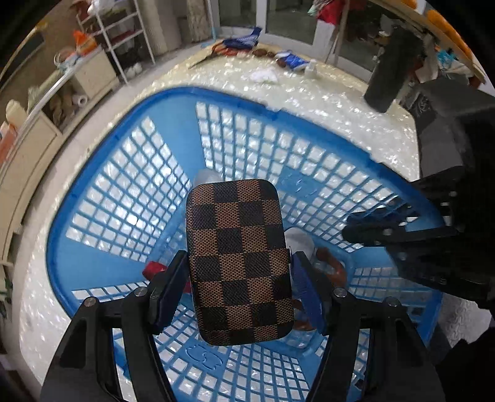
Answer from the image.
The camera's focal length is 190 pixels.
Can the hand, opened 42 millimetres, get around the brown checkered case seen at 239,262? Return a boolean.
False

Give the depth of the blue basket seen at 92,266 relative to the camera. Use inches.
Its depth is about 4.5 inches.

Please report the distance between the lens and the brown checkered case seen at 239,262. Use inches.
That's 4.3 inches.

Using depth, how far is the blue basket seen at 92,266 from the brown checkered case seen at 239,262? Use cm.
My estimate is 12.4 centimetres.

